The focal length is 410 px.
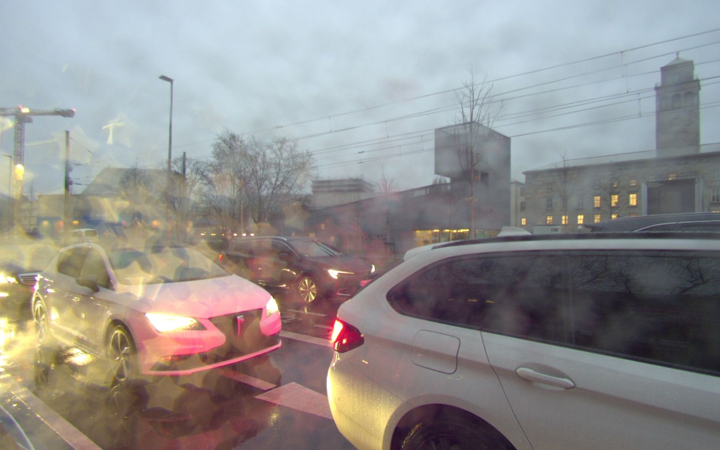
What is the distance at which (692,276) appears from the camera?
1599 millimetres

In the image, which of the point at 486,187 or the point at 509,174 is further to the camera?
the point at 509,174

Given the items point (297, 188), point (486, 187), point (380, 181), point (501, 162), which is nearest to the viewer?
point (380, 181)

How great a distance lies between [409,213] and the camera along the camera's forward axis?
47.7 meters

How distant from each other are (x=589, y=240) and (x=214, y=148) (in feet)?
269

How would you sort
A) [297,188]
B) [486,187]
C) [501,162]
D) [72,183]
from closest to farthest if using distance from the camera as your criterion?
[72,183] < [486,187] < [501,162] < [297,188]

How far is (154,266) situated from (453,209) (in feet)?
132

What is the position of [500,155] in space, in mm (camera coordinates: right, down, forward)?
(16062, -7679, 47586)

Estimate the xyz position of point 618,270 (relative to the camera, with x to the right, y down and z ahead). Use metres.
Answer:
(1.09, 0.19, 1.77)

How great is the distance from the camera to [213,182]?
2519 inches

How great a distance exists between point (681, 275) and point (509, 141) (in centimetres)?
5152

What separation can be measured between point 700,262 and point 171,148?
20912 millimetres

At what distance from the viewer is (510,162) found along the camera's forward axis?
162 ft

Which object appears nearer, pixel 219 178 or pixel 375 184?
pixel 375 184

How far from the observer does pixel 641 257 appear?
1.71 meters

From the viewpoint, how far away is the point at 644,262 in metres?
1.69

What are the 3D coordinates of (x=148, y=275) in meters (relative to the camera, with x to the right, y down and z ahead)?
(-3.02, 0.70, 5.87)

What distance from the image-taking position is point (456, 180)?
47.6 m

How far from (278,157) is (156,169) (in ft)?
70.7

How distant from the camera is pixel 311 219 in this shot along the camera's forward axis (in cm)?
5886

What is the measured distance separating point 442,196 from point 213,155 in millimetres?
38239

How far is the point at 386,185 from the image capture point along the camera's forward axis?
85.7ft

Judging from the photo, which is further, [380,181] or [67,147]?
[67,147]
